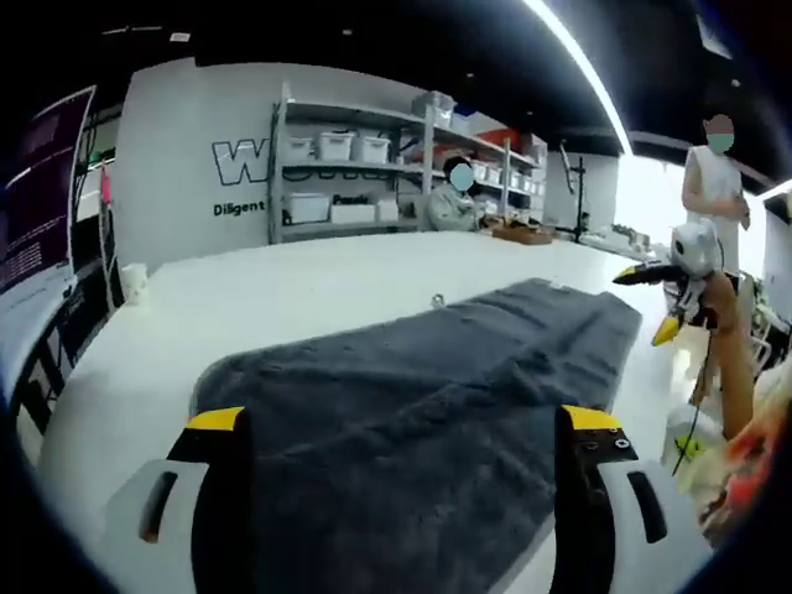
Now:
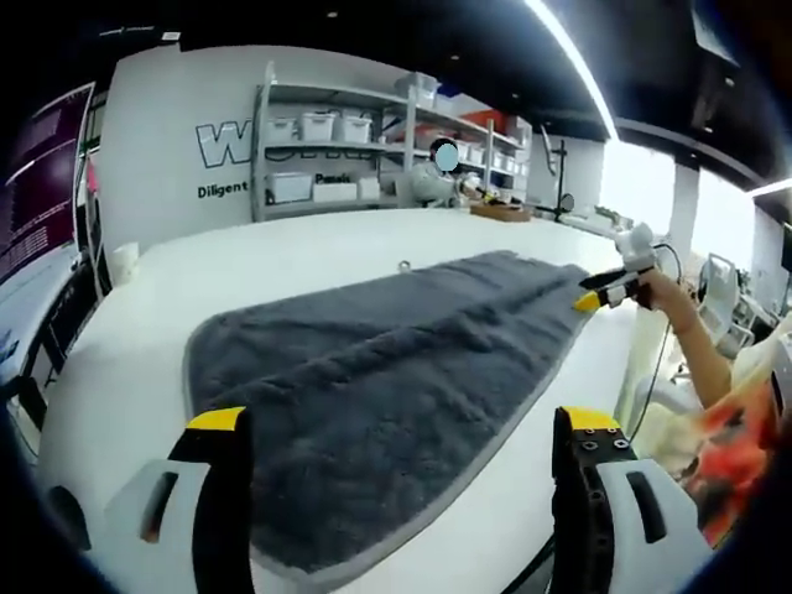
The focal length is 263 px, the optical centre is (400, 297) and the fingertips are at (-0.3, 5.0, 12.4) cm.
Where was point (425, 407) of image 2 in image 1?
[481, 480]
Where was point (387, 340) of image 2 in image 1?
[436, 403]
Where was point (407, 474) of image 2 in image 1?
[467, 559]
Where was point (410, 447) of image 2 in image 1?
[467, 528]
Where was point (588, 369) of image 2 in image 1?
[636, 414]
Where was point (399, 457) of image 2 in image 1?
[456, 541]
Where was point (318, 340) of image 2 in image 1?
[352, 397]
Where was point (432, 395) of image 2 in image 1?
[488, 464]
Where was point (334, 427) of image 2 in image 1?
[381, 513]
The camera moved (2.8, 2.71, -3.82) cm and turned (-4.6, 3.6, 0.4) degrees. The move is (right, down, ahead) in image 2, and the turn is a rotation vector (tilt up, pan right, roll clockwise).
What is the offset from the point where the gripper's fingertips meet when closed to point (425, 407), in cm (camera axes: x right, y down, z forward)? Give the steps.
In image 1: (481, 480)
Lens distortion: too large to triangulate
Depth by eye ≈ 18.8 cm
Right of the camera ≈ 1.8 cm
Down from the camera ≈ 8.4 cm
Offset = (right, down, depth) - fingertips = (1.8, 8.4, 18.8) - (-0.3, 5.0, 12.4) = (2.1, 3.4, 6.4) cm
Between the fingers? no
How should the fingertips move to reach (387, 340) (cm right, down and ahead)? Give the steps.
In image 1: (436, 403)
Lens distortion: too large to triangulate
Depth by eye ≈ 25.7 cm
Right of the camera = (x - centre x) × depth / focal length = (387 - 400) × 25.7 / 263 = -1.3 cm
Down from the camera = (y - centre y) × depth / focal length = (340 - 297) × 25.7 / 263 = 4.2 cm
Offset = (right, down, depth) - fingertips = (-1.3, 4.2, 25.7) - (-0.3, 5.0, 12.4) = (-1.0, -0.8, 13.3) cm
Between the fingers? no
